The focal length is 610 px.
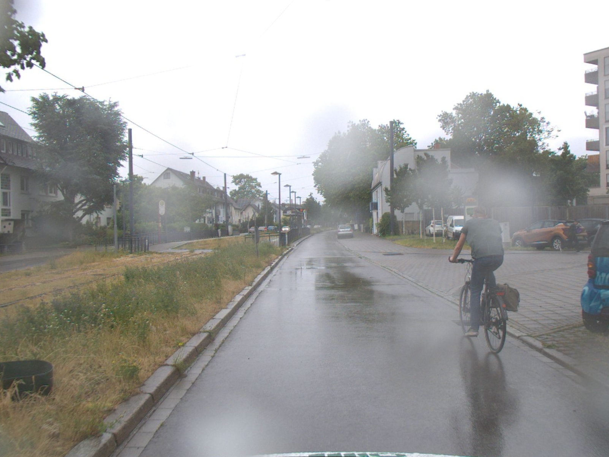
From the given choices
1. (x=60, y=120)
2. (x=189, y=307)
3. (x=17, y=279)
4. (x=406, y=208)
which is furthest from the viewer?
(x=406, y=208)

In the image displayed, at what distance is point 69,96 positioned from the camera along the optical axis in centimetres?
5379

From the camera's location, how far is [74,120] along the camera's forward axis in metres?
50.7

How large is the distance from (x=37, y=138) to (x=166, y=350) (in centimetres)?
4802

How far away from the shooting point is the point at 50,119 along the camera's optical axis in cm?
4994

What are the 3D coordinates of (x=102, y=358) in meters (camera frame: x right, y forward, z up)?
(-2.05, 6.34, -1.26)

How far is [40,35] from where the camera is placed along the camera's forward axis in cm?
509

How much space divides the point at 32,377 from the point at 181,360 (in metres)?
1.39

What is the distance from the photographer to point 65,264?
86.9ft

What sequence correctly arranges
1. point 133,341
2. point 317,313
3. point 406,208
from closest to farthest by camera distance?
1. point 133,341
2. point 317,313
3. point 406,208

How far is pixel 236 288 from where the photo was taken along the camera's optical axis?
43.8 ft

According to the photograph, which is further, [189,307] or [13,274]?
[13,274]

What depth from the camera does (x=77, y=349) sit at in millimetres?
6223

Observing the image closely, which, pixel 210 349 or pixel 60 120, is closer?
pixel 210 349

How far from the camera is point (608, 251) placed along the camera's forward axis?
7947mm

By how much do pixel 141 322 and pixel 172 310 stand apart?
36.5 inches

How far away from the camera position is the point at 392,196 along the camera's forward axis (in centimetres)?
5854

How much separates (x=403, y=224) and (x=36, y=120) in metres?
33.4

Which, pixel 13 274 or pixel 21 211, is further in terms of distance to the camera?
pixel 21 211

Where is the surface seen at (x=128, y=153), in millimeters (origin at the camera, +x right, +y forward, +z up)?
(-16061, 56497, 6513)

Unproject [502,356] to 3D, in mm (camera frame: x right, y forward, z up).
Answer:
(2262, 6966, -1397)

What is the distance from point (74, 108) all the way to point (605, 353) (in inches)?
2015

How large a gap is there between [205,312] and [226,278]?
18.7ft
